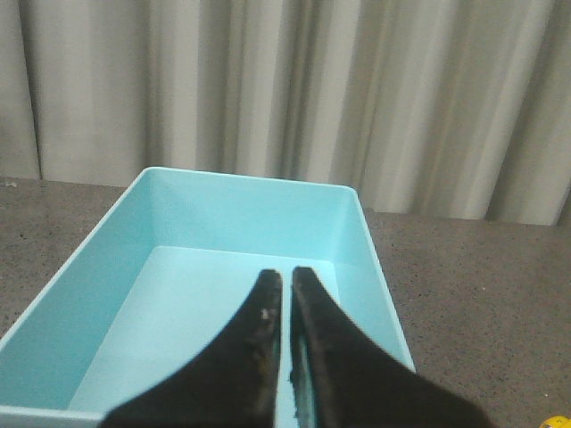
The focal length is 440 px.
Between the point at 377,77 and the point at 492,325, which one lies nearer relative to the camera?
the point at 492,325

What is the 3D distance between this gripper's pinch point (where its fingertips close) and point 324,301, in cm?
2.9

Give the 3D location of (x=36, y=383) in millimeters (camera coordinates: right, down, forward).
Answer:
(-160, 120, 284)

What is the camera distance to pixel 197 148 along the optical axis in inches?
25.34

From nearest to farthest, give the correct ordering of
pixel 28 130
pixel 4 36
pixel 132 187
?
pixel 132 187, pixel 4 36, pixel 28 130

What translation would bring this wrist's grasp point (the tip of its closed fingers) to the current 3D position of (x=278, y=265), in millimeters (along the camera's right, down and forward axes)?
(-8, 50, 414)

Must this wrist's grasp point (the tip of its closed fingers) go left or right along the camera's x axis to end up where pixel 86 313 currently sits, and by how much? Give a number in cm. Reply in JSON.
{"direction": "left", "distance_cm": 16.0}

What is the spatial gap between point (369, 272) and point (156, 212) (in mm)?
268

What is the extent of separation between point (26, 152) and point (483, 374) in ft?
2.146

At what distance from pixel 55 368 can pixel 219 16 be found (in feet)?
1.520

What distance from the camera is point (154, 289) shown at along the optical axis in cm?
46.6

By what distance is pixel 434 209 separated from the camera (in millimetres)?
725

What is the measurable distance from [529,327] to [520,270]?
0.127 m

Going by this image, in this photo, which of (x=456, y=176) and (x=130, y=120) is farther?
(x=456, y=176)

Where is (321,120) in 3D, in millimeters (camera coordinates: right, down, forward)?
(52, -110, 641)

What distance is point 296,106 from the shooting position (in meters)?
0.653

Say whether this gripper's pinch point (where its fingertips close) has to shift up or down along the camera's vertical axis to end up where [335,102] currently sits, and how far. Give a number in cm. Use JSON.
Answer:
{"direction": "up", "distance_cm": 16.7}

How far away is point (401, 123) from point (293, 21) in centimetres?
21.2

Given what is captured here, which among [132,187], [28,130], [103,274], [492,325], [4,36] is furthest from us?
[28,130]

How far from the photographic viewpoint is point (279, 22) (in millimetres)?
579

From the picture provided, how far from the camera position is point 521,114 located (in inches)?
25.93

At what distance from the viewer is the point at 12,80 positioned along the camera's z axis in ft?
1.982

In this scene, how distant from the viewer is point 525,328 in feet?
1.610

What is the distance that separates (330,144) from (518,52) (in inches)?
11.00

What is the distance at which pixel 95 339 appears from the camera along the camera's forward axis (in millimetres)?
378

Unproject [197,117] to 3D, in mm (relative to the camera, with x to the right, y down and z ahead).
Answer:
(-126, -112, 625)
